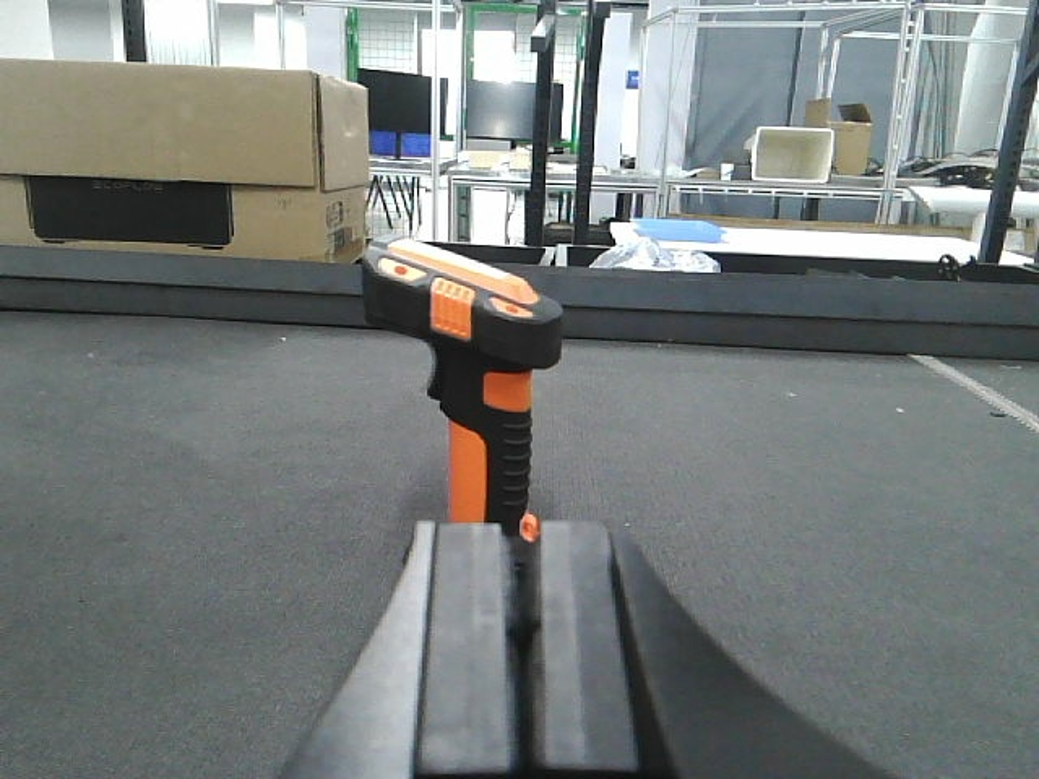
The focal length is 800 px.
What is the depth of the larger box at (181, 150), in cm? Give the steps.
True span ~ 22.0 cm
Opposite edges: (177, 252), (186, 67)
Span in the image = sqrt((186 - 177)**2 + (252 - 67)**2) = 185 px
Distance from the camera = focal length * true span / span in the image = 800 * 22.0 / 185 = 95.1 cm
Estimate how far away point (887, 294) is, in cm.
93.7
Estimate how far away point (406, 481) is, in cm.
57.3
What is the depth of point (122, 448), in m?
0.613
